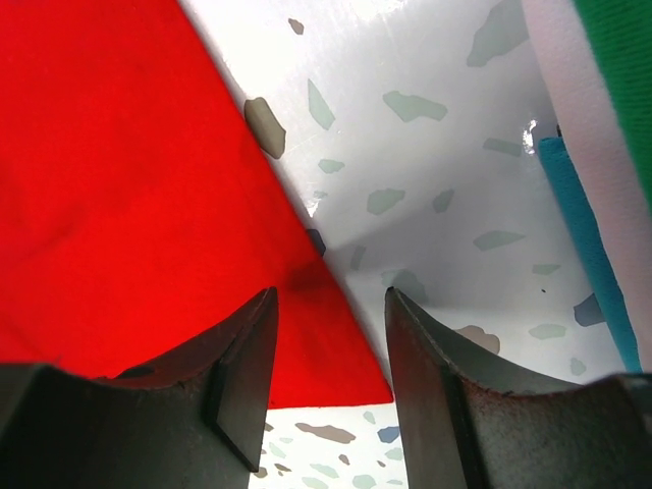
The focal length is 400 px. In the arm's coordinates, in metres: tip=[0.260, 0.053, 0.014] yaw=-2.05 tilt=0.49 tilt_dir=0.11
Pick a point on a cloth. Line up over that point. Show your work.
Cloth: at (148, 218)
Where the gripper would land: (336, 287)
Gap right in the image ≈ -0.082 m
Gap up in the image ≈ 0.021 m
Image right, in the arm's axes = (cos(yaw), sin(yaw)) = (cos(-2.05), sin(-2.05)) = (-0.461, -0.887)
Image up, in the arm's axes = (-sin(yaw), cos(yaw)) = (0.887, -0.461)
Move = gap right · image right + gap up · image up = -0.082 · (-0.461, -0.887) + 0.021 · (0.887, -0.461) = (0.056, 0.063) m
New position = tip + move = (0.260, 0.053) + (0.056, 0.063) = (0.316, 0.116) m
Length of the move = √(0.056² + 0.063²) = 0.084 m
Lined up to begin with (within 0.02 m)? 0.084 ≥ 0.02, so no
